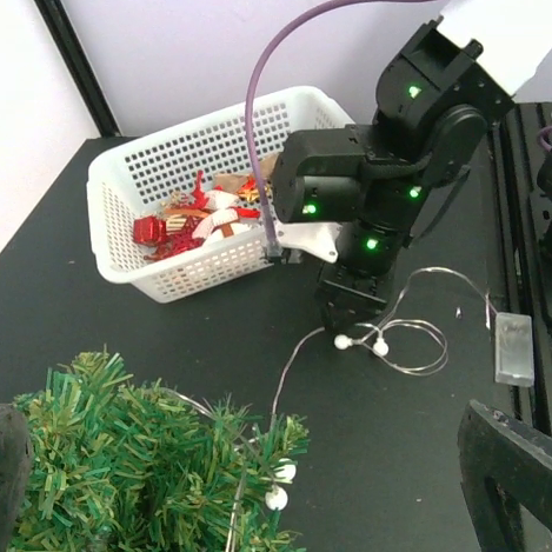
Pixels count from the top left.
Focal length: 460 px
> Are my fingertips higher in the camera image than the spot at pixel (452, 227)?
no
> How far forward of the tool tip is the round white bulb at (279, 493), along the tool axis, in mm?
149
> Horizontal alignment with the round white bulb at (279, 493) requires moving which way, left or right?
right
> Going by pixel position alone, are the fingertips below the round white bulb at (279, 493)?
no
